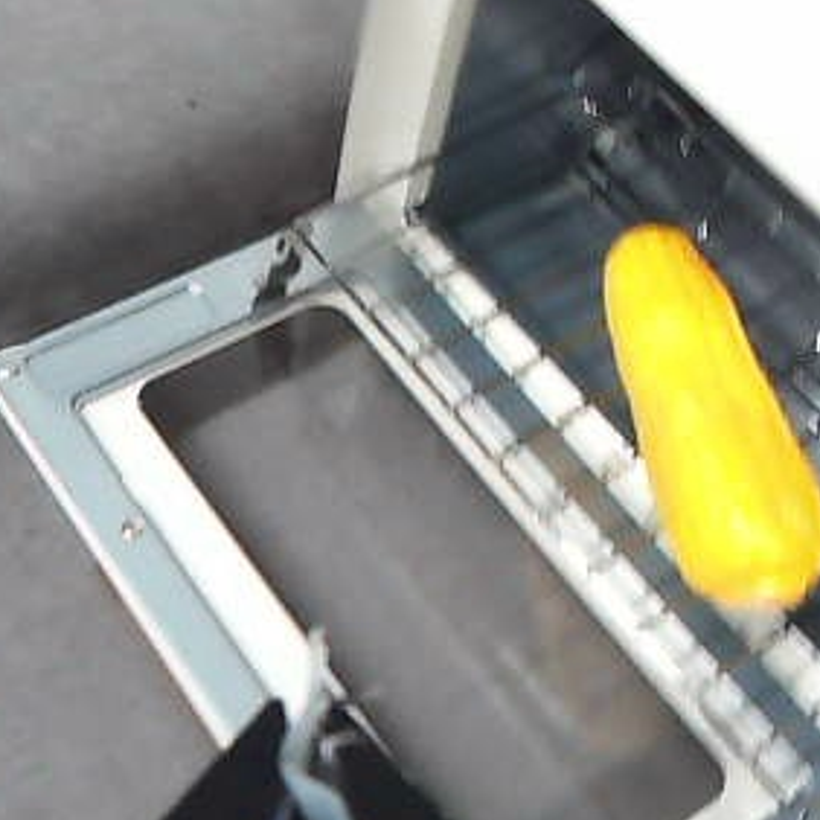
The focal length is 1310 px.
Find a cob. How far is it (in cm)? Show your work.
Pixel: (713, 408)
Edge pixels: (640, 455), (773, 390)
Apparent size = √((773 − 640)² + (455 − 390)²) = 148 px
Physical size ≈ 4.2 cm
Depth = focal length × physical size / apparent size = 1310 × 4.2 / 148 = 37.2 cm
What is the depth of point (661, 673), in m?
0.449
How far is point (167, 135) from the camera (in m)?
0.570
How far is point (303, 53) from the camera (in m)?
0.604
